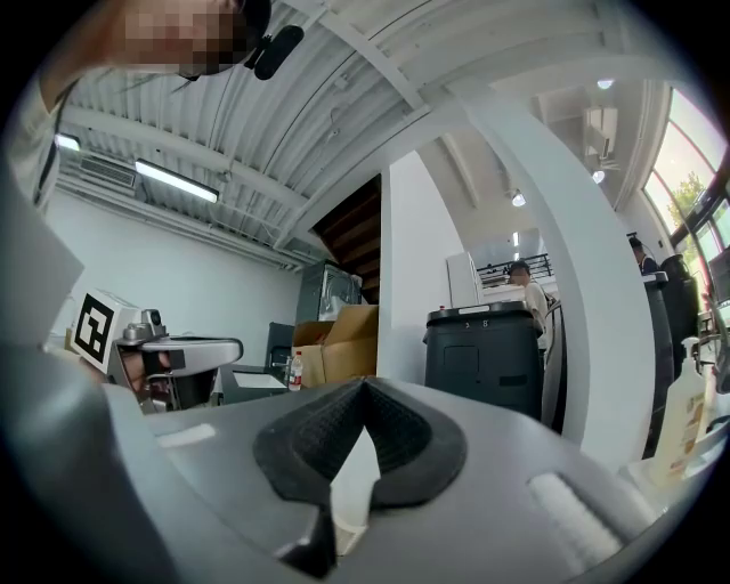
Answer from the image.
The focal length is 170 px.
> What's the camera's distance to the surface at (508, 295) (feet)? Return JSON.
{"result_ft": 14}
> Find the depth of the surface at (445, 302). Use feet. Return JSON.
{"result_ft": 5}
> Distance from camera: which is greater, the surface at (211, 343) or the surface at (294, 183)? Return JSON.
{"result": "surface at (294, 183)"}
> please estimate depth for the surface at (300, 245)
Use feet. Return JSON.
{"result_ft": 10}
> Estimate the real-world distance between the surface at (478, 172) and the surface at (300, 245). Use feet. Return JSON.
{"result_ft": 19}
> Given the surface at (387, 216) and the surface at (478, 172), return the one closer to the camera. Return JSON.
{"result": "surface at (387, 216)"}
